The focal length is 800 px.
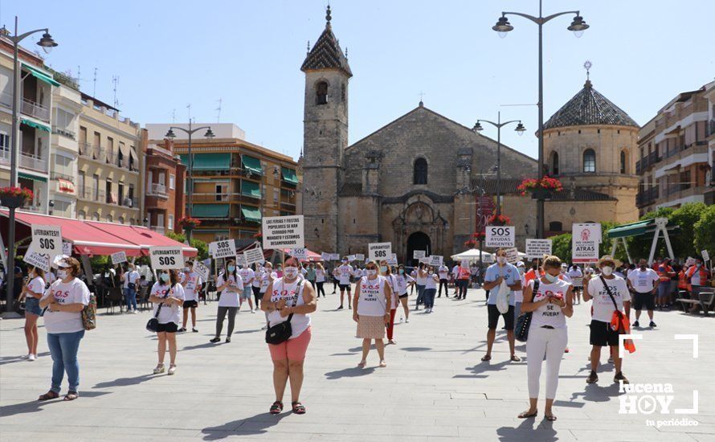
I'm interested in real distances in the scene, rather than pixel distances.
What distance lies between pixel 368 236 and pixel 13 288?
41935mm

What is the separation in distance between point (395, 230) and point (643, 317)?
42799 millimetres

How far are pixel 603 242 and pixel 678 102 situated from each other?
12397 mm

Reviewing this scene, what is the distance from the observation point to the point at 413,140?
65.3 meters

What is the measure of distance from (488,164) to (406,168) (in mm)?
6485

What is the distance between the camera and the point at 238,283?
614 inches

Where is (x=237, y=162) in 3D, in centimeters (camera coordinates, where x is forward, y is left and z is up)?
(7181, 1074, 521)

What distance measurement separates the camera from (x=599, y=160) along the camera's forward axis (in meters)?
66.2

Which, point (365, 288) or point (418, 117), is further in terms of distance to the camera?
point (418, 117)

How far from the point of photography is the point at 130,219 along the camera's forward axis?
48812 mm

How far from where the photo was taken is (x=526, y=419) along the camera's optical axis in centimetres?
784

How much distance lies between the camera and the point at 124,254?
26.5 metres

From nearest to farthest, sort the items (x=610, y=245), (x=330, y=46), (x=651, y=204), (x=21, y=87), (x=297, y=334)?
(x=297, y=334) → (x=21, y=87) → (x=610, y=245) → (x=651, y=204) → (x=330, y=46)

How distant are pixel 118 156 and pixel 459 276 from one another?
23.4 m

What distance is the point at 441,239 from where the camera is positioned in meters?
63.4

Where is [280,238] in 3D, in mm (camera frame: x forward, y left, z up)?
(13703, 1310, -295)

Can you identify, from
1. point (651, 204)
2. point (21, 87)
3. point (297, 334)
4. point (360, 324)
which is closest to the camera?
point (297, 334)

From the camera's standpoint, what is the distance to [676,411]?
8.28 metres

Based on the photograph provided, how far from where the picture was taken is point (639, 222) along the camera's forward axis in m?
33.3

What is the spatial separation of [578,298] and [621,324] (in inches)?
808

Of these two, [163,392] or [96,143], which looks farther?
[96,143]

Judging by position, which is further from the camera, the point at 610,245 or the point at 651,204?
the point at 651,204

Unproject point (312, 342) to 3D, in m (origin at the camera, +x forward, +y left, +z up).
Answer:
(15.27, 0.86, -2.31)
